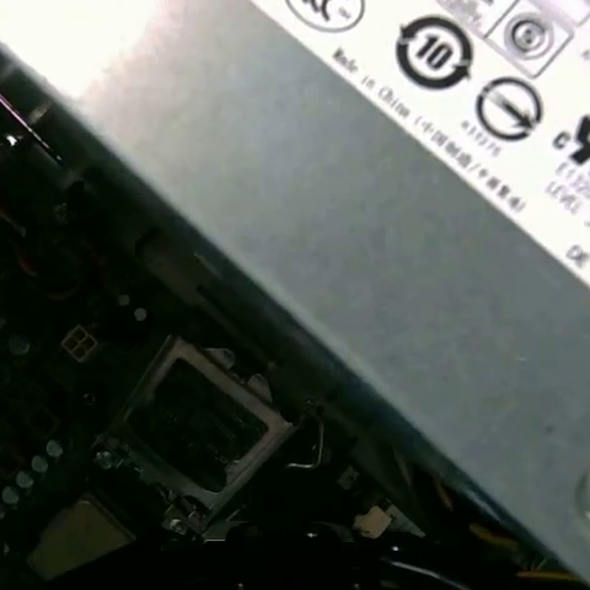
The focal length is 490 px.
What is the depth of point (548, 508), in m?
0.040
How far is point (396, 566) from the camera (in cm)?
9.3
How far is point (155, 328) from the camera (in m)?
0.183
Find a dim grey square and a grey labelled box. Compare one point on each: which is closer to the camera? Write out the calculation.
Dim grey square: at (78, 536), depth ≈ 16.9 cm
Grey labelled box: at (403, 246), depth ≈ 4.2 cm
Compare the depths: 4.2 < 16.9
Answer: grey labelled box
